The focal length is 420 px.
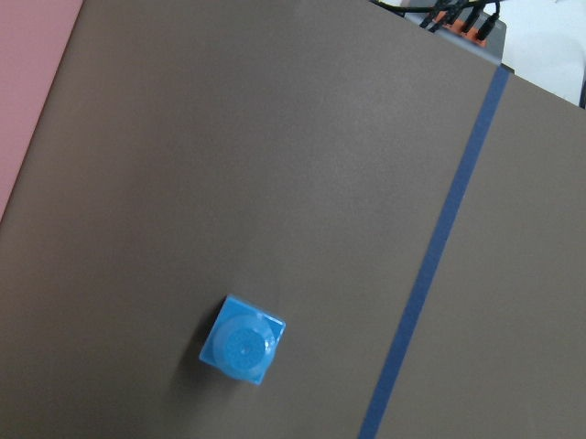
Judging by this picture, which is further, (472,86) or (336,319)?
(472,86)

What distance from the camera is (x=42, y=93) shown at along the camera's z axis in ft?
0.738

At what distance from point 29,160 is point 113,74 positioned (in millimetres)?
66

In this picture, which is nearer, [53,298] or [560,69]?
[53,298]

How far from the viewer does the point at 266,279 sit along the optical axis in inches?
9.54

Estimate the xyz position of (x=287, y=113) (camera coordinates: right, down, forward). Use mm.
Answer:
(-4, -63, 257)

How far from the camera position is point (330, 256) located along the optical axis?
9.83 inches

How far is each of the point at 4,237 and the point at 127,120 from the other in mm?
90

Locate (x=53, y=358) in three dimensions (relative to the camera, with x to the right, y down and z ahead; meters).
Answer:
(-0.125, 0.073, 0.220)

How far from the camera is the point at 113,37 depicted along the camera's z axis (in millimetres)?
245

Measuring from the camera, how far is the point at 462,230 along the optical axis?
10.42 inches

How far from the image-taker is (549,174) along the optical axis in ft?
0.915

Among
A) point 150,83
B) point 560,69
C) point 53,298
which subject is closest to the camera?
point 53,298

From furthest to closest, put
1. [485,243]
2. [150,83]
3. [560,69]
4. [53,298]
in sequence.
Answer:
[560,69] → [485,243] → [150,83] → [53,298]

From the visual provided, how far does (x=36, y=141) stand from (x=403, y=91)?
0.218 metres

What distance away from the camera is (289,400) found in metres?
0.236

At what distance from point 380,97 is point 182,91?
12.1 centimetres

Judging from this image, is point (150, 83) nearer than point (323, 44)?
Yes

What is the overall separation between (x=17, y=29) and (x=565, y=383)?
0.386 meters

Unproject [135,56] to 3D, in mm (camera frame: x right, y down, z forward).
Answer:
(-92, -94, 246)

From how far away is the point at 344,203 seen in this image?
25.5 cm

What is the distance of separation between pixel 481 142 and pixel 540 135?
44 millimetres

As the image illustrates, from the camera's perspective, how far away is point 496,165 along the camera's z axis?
0.274 m
